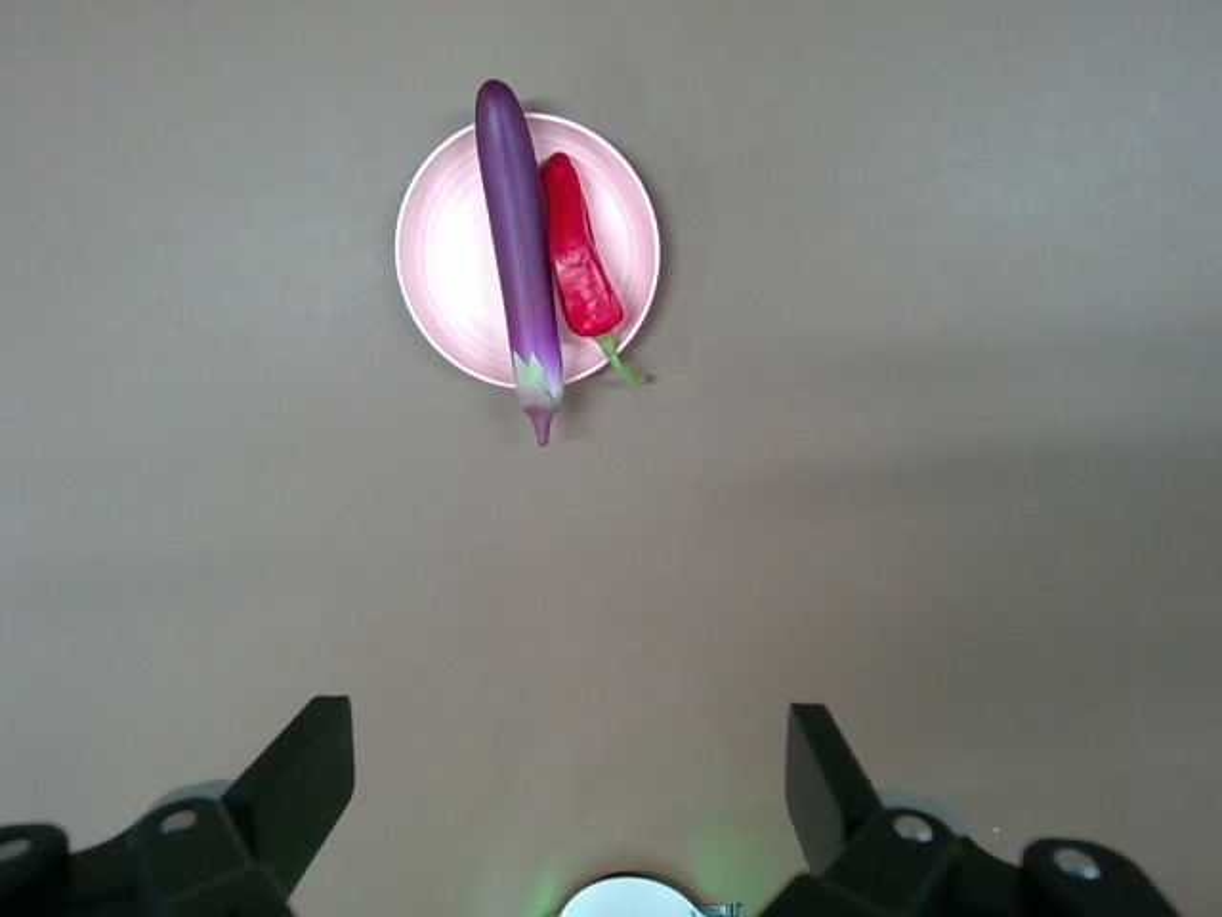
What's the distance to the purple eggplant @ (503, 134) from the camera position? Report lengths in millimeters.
Looks like 495mm.

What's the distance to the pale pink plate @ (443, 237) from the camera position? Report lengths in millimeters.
Looks like 565mm.

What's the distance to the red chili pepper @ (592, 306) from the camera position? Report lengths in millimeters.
Looks like 530mm.

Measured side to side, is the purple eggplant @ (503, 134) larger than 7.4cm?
no

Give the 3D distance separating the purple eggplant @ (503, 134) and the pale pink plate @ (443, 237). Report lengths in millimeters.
Looks like 102mm.

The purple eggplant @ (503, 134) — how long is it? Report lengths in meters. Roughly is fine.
0.24m, roughly.

